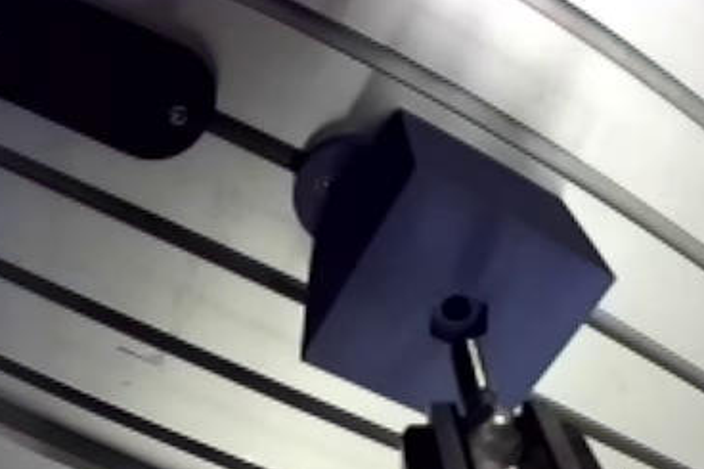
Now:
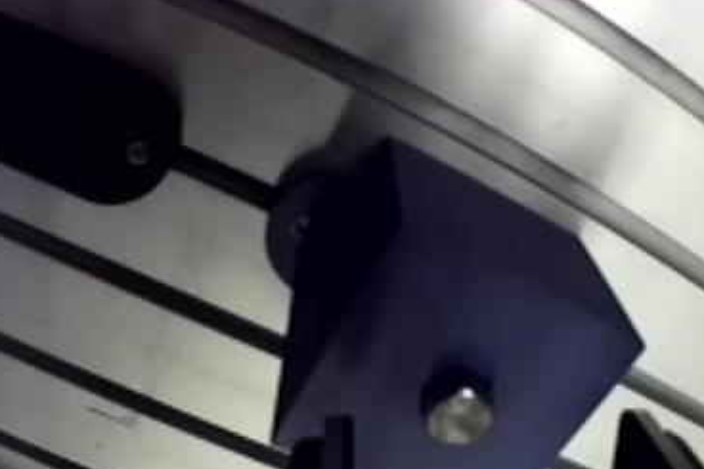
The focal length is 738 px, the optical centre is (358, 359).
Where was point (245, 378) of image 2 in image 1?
[267, 320]
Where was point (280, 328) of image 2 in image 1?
[301, 274]
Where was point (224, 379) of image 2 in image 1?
[248, 321]
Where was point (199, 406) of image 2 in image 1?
[221, 345]
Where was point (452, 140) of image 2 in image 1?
[450, 110]
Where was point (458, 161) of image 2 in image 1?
[454, 128]
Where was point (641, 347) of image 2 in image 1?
[612, 281]
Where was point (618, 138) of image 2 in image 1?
[592, 113]
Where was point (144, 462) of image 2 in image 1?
[167, 399]
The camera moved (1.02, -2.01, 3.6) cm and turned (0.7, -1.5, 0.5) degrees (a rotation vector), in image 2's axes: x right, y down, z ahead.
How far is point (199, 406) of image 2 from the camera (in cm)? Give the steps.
Match in image 1: (221, 345)
Lens distortion: small
Corrected for the turn = (221, 345) rotated by (-0.7, 1.5, -0.5) degrees = (241, 355)
Shift in y = 355 - 406 = -51 px
Pixels from centre = 355 - 359 = -4 px
Depth = (focal length * move down - pixels from centre * move ahead) / shift = (738 * (-2.01) - (-4) * 3.6) / (-51) = (-1483.38 - (-14.4)) / (-51) = -1468.98 / (-51) = 28.8 cm
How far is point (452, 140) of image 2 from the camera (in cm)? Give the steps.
Match in image 1: (450, 110)
Lens distortion: too large to triangulate
Depth ≈ 22.2 cm
